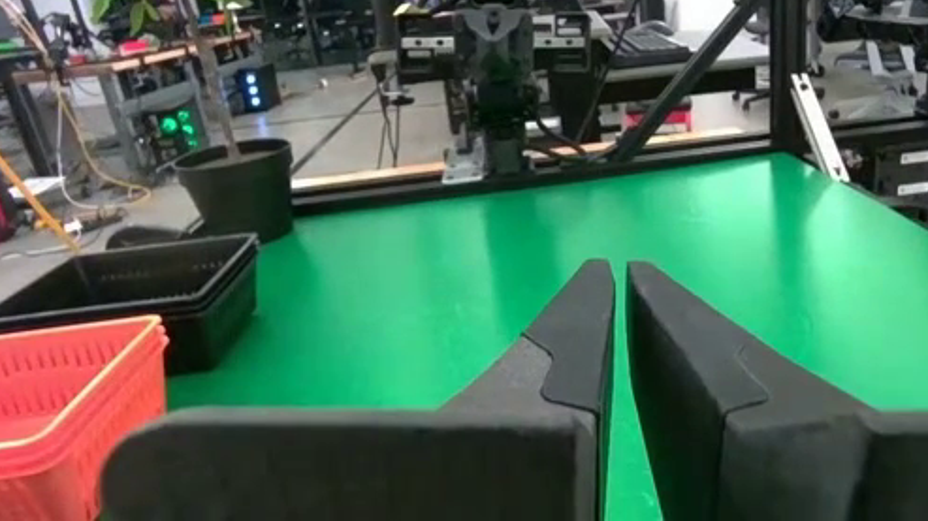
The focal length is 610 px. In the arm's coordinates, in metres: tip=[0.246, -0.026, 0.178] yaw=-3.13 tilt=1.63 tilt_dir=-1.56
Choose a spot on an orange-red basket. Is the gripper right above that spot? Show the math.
Orange-red basket: at (55, 388)
Going straight down, the gripper lands: below the image
Error right in the image: about -0.341 m
Error up in the image: about 0.225 m
Image right, in the arm's axes = (cos(yaw), sin(yaw)) = (cos(-3.13), sin(-3.13)) = (-1.000, -0.012)
Image up, in the arm's axes = (-sin(yaw), cos(yaw)) = (0.012, -1.000)
Move = error right * image right + error up * image up = -0.341 * (-1.000, -0.012) + 0.225 * (0.012, -1.000) = (0.344, -0.221) m
Goal = tip + move = (0.246, -0.026) + (0.344, -0.221) = (0.590, -0.247) m
Length of the move = sqrt(0.344^2 + (-0.221)^2) = 0.409 m
Lined up (within 0.02 m)? 0.409 >= 0.02, so no
